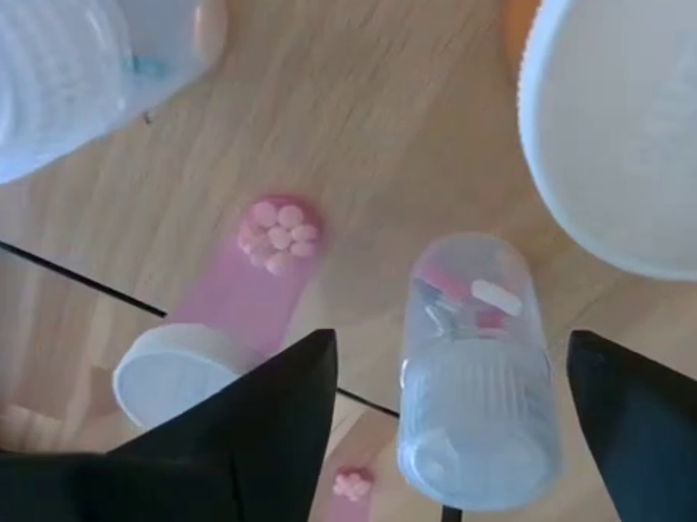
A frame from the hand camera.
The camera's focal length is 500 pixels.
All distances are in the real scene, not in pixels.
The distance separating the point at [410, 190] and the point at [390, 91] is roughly 3.2cm.
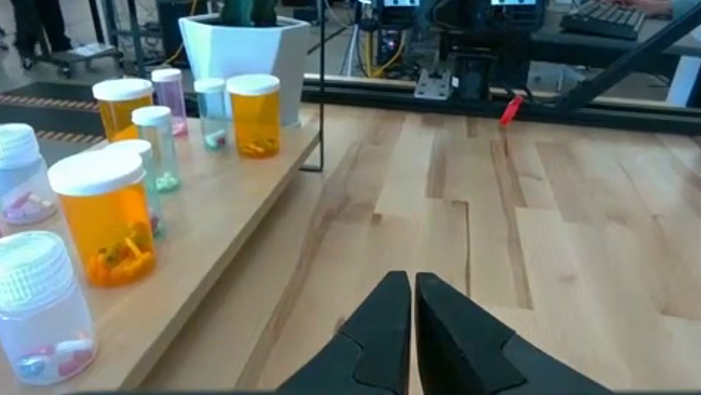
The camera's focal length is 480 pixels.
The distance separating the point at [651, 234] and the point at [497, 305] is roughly 18.4cm.
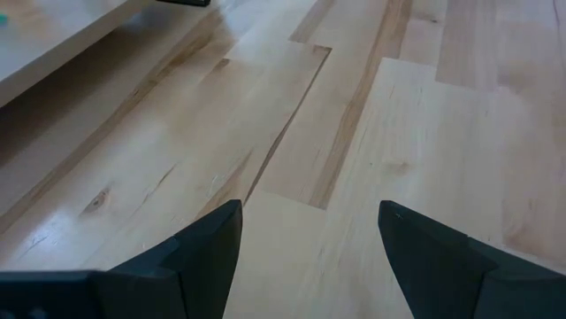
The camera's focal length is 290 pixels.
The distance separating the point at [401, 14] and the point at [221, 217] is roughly 28.9cm.
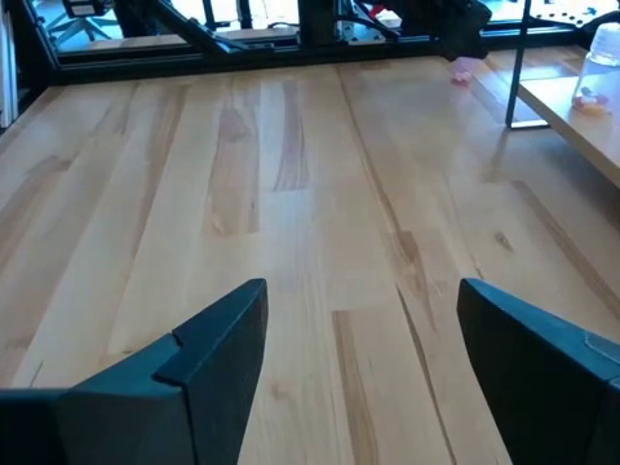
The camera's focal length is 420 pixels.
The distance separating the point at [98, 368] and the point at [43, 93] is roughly 44.4cm.
